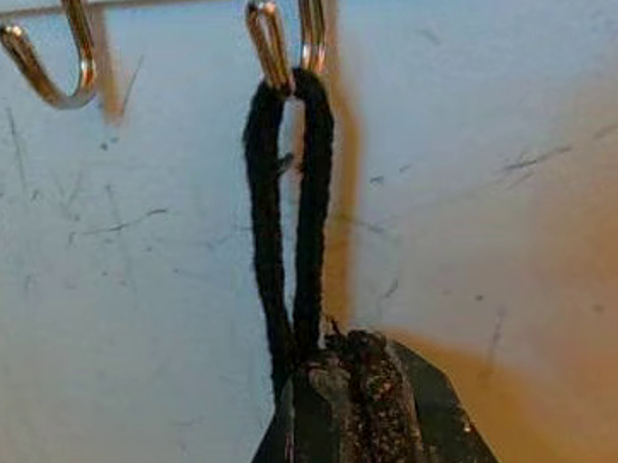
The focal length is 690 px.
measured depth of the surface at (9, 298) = 14.8 centimeters.
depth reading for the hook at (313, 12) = 9.6 centimeters.
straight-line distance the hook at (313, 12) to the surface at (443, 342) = 5.3 centimeters.
